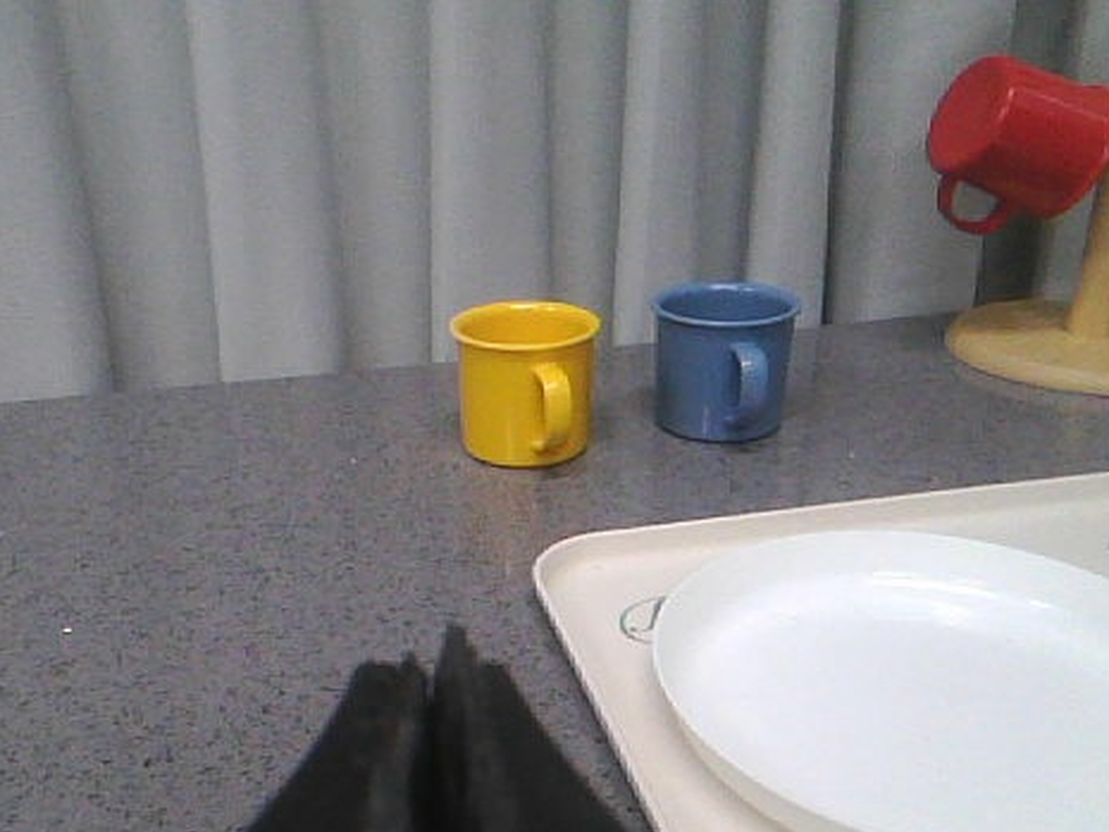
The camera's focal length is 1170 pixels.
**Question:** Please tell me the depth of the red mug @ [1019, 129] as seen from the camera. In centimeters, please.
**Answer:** Depth: 61.5 centimeters.

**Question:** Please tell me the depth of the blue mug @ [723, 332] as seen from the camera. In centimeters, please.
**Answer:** Depth: 58.1 centimeters.

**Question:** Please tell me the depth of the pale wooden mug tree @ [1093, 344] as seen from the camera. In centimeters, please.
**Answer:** Depth: 69.4 centimeters.

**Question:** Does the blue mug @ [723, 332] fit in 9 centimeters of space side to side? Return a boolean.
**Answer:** True

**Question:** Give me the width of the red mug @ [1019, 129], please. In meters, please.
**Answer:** About 0.093 meters across.

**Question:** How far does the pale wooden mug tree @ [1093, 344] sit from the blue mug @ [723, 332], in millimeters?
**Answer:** Looks like 269 millimeters.

